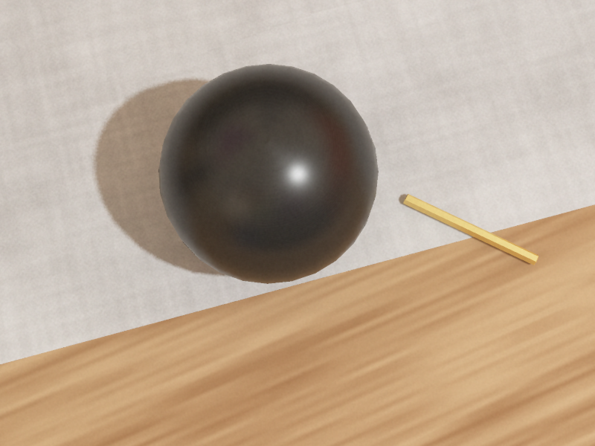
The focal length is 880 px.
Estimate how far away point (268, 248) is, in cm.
24.6
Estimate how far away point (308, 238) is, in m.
0.25
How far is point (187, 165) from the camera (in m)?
0.25
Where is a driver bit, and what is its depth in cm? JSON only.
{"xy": [471, 229], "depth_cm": 29.7}
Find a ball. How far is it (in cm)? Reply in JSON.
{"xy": [268, 173], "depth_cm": 23.8}
